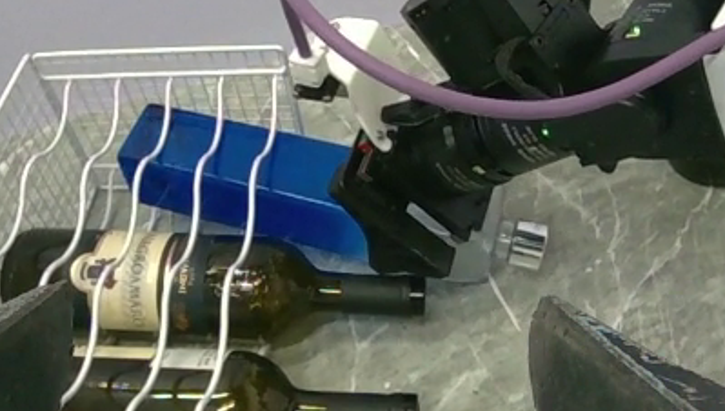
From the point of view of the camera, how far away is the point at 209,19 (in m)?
0.739

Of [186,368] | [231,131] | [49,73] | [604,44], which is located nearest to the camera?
[604,44]

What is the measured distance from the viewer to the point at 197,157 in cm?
56.6

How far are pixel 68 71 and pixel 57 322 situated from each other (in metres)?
0.644

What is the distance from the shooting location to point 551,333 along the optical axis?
0.140m

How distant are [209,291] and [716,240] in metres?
0.372

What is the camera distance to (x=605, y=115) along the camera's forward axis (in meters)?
0.366

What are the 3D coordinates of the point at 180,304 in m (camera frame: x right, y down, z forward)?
(-0.121, 0.066, 0.515)

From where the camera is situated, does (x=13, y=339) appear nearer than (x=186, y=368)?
Yes

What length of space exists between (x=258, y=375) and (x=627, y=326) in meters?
0.258

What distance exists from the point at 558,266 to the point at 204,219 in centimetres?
26.4

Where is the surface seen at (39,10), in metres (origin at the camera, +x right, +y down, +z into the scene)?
(-0.287, -0.173, 0.684)

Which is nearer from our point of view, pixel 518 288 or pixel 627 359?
pixel 627 359

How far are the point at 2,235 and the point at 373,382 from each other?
35.7cm

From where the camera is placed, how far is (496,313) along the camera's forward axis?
0.567 meters

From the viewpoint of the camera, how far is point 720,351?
53.0cm

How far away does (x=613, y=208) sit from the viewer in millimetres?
621

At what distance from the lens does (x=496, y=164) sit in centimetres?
44.3

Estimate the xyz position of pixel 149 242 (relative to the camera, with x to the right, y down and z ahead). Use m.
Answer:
(-0.147, 0.026, 0.538)

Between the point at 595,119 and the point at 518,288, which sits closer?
the point at 595,119

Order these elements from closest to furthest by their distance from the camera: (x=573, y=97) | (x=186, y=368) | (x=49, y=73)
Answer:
1. (x=573, y=97)
2. (x=186, y=368)
3. (x=49, y=73)

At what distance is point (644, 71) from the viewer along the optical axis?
34.3cm

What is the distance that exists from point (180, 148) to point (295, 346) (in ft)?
0.550
